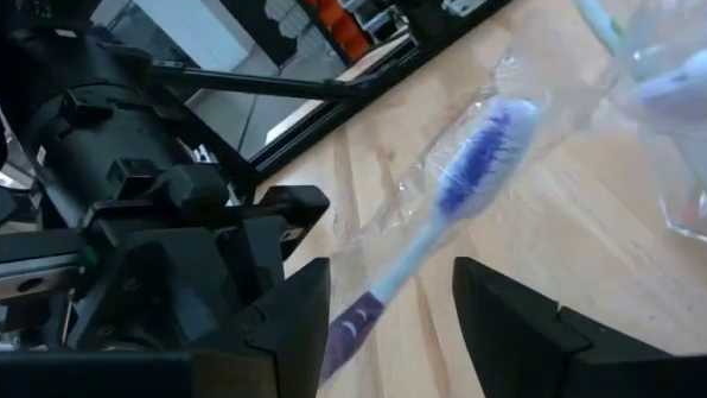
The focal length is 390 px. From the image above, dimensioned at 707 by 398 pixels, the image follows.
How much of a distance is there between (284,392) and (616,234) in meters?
0.226

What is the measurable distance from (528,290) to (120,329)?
12.8 centimetres

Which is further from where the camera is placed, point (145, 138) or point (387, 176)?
point (387, 176)

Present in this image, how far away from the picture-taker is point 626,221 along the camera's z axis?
219 millimetres

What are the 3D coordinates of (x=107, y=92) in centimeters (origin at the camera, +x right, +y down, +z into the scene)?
(-10.8, -4.7, 16.9)

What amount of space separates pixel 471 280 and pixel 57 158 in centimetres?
15.6

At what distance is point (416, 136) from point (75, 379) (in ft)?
1.314

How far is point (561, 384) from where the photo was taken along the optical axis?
0.059 metres

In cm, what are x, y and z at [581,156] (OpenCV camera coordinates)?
(15.9, -3.0, 26.7)

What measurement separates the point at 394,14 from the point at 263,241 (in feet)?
1.508

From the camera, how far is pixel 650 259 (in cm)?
19.9

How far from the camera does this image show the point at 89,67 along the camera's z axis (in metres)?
0.178

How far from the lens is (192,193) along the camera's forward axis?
0.465 ft

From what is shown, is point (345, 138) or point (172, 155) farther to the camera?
point (345, 138)

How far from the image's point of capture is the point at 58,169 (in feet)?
0.479

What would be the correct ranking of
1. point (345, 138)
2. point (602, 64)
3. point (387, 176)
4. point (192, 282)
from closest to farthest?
1. point (192, 282)
2. point (602, 64)
3. point (387, 176)
4. point (345, 138)

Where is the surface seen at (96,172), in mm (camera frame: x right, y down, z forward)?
(-95, -10, 142)

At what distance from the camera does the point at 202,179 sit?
147 mm

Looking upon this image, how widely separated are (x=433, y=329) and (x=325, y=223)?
0.195 m

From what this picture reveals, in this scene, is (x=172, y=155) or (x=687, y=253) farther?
(x=687, y=253)

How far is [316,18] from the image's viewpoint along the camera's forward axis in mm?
2132

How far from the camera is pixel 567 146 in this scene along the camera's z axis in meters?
0.279

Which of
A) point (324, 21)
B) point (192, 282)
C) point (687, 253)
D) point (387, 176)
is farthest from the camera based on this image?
point (324, 21)
